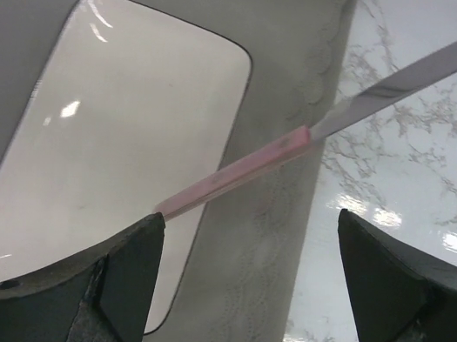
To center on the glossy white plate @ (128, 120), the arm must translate left.
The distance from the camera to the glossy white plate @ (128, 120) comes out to 0.29 m.
